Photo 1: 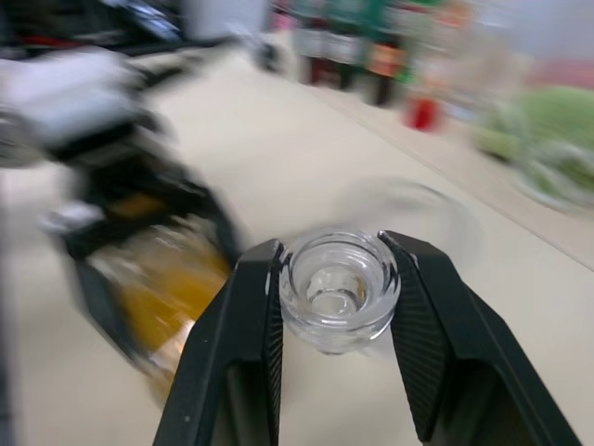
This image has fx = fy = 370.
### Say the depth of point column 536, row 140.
About 34.9cm

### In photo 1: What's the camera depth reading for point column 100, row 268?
About 15.9cm

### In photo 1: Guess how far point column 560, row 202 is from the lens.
About 32.6cm

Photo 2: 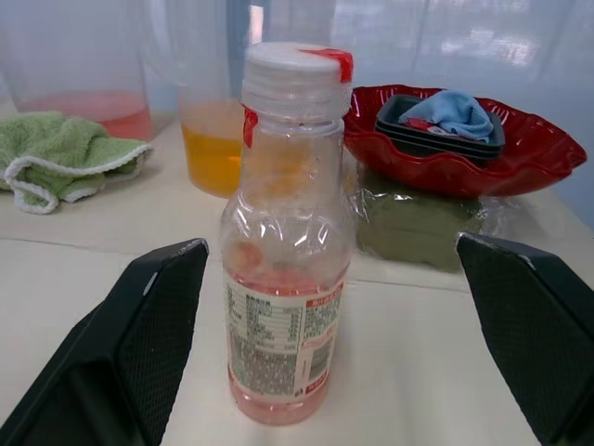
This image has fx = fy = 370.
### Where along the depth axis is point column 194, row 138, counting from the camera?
About 37.6cm

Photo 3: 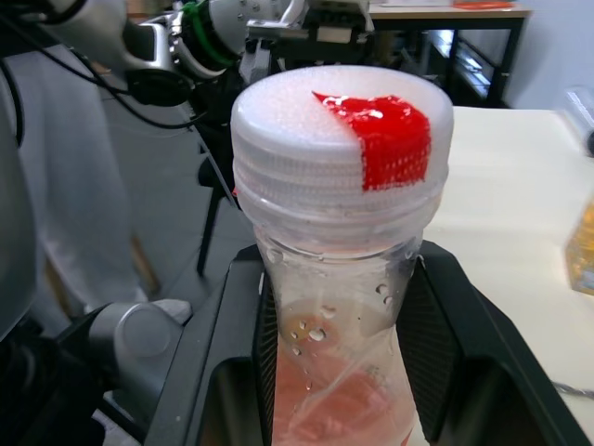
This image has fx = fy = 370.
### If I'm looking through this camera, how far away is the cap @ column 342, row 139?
About 5.4cm

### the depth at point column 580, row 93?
About 52.0cm

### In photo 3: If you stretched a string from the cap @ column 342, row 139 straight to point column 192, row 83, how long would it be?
About 34.3cm

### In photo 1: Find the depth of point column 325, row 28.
About 48.0cm

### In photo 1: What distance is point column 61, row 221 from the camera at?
About 15.9cm

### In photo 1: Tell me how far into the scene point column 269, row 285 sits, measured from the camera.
About 7.1cm

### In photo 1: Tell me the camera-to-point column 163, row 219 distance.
About 17.7cm

